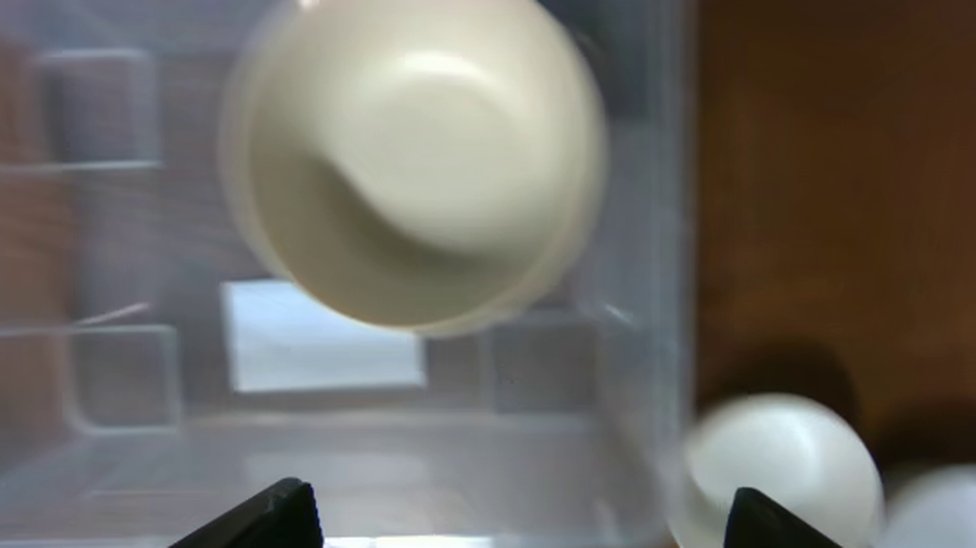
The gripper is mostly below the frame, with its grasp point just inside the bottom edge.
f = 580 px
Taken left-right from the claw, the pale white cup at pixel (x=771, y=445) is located 16 cm to the right.
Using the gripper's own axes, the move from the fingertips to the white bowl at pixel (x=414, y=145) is 6 cm to the left, 3 cm up and 26 cm forward.
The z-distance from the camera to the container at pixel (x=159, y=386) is 38 cm.
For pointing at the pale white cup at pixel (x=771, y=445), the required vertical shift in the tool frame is down.
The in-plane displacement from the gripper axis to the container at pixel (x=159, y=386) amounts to 24 cm to the left and 13 cm down.
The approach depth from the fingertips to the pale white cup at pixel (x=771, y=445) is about 23 cm.
